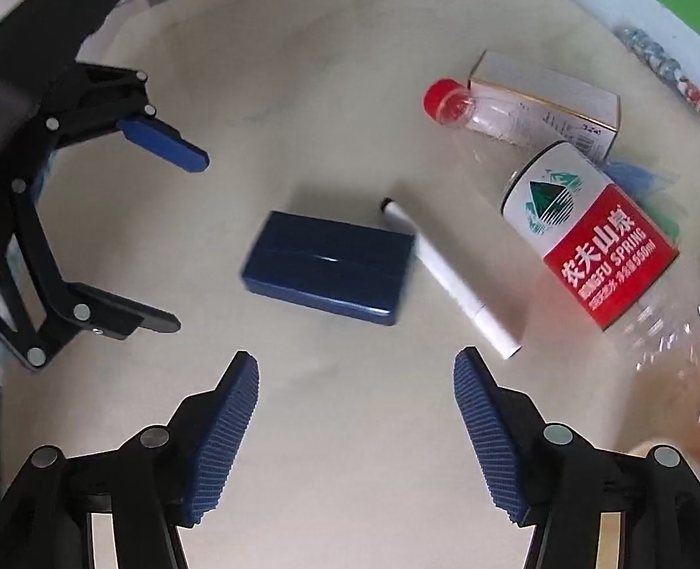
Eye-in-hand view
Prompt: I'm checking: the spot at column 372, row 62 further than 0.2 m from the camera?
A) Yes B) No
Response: A

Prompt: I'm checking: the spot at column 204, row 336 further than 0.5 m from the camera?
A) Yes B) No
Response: B

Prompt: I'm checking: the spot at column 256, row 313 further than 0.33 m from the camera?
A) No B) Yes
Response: A

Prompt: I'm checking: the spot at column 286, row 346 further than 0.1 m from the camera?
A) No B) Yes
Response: B

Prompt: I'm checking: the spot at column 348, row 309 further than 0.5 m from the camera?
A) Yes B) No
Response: B

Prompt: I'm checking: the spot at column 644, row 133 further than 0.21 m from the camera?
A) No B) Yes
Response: B

